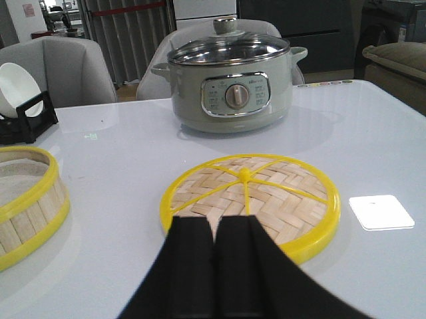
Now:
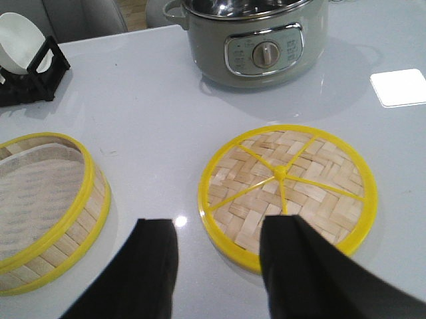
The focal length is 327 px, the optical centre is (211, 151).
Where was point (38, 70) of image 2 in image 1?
[26, 113]
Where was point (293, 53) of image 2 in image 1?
[261, 98]
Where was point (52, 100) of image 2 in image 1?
[32, 142]
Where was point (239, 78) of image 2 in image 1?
[213, 118]
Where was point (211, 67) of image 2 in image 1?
[188, 111]
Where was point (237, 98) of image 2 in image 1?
[211, 141]
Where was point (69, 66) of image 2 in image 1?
[57, 121]
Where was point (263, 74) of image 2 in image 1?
[234, 115]
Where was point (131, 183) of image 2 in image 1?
[94, 200]
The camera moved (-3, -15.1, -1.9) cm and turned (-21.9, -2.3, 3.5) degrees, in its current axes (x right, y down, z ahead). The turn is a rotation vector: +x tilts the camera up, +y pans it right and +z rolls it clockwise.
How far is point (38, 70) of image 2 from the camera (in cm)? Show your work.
Match in image 1: (26, 113)
Lens distortion: small
Without the rotation = (26, 113) rotated by (21.9, 2.3, -3.5) degrees = (16, -11)
Shift in y = -11 - 70 = -81 px
Pixels from centre = -11 - 151 = -162 px
Depth = (focal length × move down - pixels from centre × move ahead) / shift = (327 × (-15.1) - (-162) × (-1.9)) / (-81) = (-4937.7 - 307.8) / (-81) = -5245.5 / (-81) = 64.8 cm
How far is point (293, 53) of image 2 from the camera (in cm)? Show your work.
Match in image 1: (261, 98)
Lens distortion: small
Without the rotation = (261, 98) rotated by (21.9, 2.3, -3.5) degrees = (275, -51)
Shift in y = -51 - 53 = -104 px
Pixels from centre = -51 - 151 = -202 px
Depth = (focal length × move down - pixels from centre × move ahead) / shift = (327 × (-15.1) - (-202) × (-1.9)) / (-104) = (-4937.7 - 383.8) / (-104) = -5321.5 / (-104) = 51.2 cm
